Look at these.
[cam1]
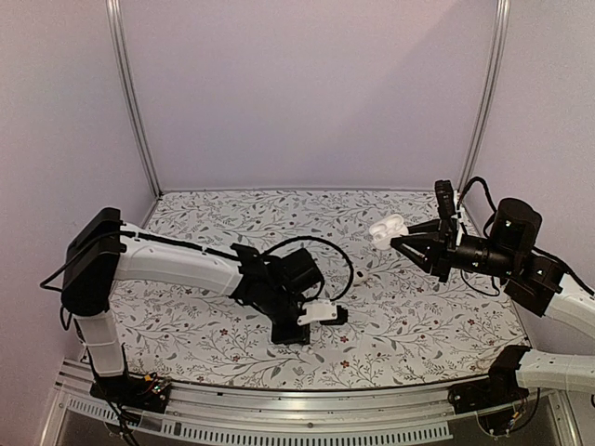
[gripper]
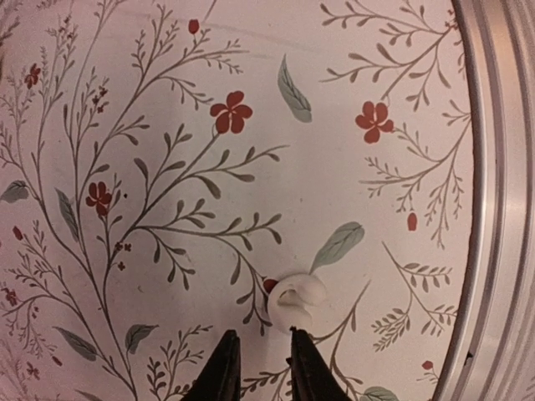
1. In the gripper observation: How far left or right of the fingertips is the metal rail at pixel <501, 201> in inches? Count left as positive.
-5.1
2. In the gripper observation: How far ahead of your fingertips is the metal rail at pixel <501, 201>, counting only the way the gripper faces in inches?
1.7
